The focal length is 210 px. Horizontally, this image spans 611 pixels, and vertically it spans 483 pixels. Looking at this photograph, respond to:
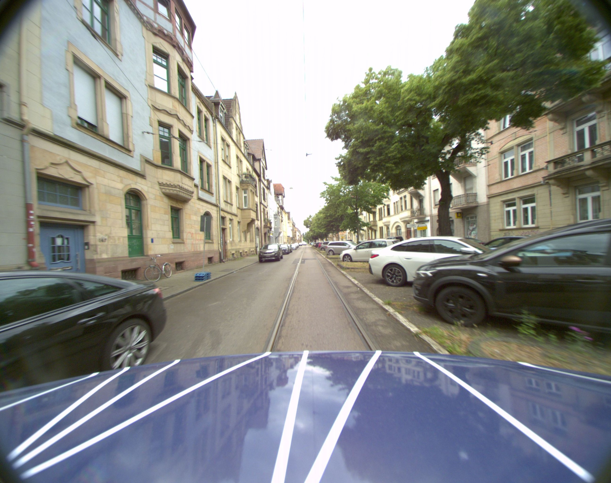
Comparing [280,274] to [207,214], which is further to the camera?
[207,214]

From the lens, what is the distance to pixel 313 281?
8.95 m

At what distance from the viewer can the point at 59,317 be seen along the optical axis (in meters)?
2.13

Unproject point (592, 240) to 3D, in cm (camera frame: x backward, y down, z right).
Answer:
(-265, -5, 352)

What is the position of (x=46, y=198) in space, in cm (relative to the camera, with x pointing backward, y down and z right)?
(-609, -128, -739)

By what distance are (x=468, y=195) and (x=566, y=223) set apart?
22.7ft

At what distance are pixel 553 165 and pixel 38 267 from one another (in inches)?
880

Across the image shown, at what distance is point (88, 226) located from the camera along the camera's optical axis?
7007 millimetres

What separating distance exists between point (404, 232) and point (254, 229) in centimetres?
2243

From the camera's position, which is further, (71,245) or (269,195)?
(269,195)

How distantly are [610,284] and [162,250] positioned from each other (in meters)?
13.1

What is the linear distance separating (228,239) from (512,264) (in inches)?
744

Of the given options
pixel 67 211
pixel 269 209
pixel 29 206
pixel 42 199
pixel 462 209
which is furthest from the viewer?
pixel 269 209

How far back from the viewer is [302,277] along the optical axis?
32.8 feet

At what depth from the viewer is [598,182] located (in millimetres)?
10752

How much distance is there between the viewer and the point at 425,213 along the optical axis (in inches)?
1043

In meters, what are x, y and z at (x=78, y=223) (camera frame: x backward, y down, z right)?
(-6.63, -0.62, -7.05)

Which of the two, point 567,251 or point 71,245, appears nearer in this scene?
point 567,251

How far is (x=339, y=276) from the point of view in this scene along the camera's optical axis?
393 inches

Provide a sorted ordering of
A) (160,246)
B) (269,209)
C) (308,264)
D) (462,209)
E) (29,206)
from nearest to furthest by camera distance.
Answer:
1. (29,206)
2. (160,246)
3. (308,264)
4. (462,209)
5. (269,209)

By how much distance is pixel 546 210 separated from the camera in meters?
13.4

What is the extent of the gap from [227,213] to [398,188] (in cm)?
1442

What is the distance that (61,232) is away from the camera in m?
6.43
